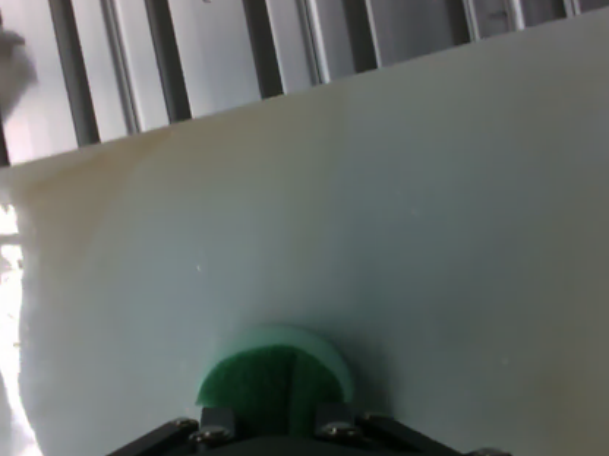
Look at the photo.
**Question:** Work out how far the surface at (363, 335) is from the camera's viewpoint.
(A) 6 inches
(B) 18 inches
(C) 30 inches
(D) 11 inches
**Answer:** (D)

**Question:** Tell me the distance between the surface at (31, 224) and the surface at (368, 306).
(A) 3 inches
(B) 12 inches
(C) 6 inches
**Answer:** (C)

**Question:** What's the depth to the surface at (376, 316)?
(A) 11 inches
(B) 17 inches
(C) 7 inches
(D) 5 inches
**Answer:** (A)

**Question:** Less than 4.5 inches between the lens and the surface at (82, 151)?
(A) Yes
(B) No
**Answer:** (B)

**Question:** Give me the depth of the surface at (100, 162).
(A) 11 inches
(B) 20 inches
(C) 36 inches
**Answer:** (A)

**Question:** Can you tell how far the surface at (368, 345) is from the camera?
(A) 11 inches
(B) 21 inches
**Answer:** (A)

